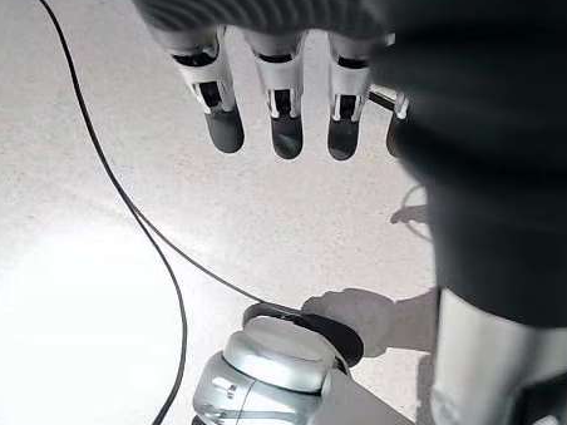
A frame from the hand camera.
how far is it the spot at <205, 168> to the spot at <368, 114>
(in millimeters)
294 mm or so.
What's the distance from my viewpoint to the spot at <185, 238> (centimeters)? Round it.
It's 63 cm away.
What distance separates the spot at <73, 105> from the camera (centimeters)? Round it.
About 68 cm.
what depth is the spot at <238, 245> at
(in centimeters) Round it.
62 cm.
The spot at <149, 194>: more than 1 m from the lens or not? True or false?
false
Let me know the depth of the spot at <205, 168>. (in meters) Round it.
It's roughly 0.65 m from the lens.
